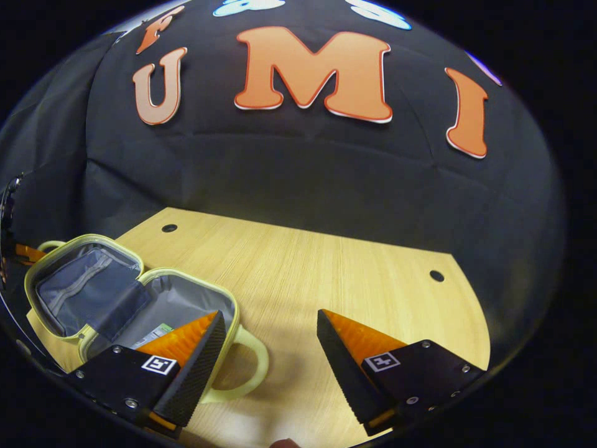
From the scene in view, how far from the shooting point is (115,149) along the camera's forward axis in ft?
1.659

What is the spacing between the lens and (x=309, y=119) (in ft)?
1.334

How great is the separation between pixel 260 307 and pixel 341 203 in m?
0.358

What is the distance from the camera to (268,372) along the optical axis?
0.230 meters

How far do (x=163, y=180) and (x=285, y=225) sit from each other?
47.2 cm

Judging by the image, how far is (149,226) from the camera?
53.4 cm

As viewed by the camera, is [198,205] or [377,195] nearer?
[377,195]

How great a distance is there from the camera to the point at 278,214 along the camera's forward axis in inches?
23.36

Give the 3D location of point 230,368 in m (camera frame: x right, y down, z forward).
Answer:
(-0.095, 0.257, 0.220)

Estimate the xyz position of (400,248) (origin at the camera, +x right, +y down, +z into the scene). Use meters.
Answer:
(0.332, 0.085, 0.580)

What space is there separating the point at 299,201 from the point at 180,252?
0.360 meters

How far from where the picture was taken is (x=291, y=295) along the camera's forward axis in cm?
39.3

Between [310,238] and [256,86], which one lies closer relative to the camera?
[256,86]

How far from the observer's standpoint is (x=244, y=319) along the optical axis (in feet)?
1.049

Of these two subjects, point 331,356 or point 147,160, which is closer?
point 331,356

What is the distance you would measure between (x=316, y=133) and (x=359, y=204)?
9.25 inches

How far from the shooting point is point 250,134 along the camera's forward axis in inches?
17.65

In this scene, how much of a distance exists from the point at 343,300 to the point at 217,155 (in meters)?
0.524

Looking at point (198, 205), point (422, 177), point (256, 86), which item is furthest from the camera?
point (198, 205)

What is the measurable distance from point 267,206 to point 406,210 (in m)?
0.401

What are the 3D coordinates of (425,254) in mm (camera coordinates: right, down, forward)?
(430, 107, 567)

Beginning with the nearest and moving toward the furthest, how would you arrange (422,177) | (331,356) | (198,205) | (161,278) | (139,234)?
(331,356), (161,278), (422,177), (139,234), (198,205)

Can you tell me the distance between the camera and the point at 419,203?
47.6 centimetres
